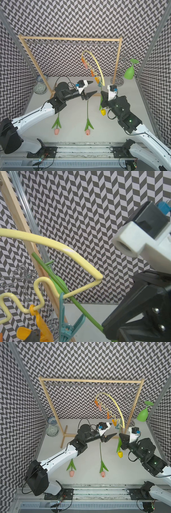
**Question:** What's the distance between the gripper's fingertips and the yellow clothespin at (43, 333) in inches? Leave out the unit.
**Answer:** 3.0

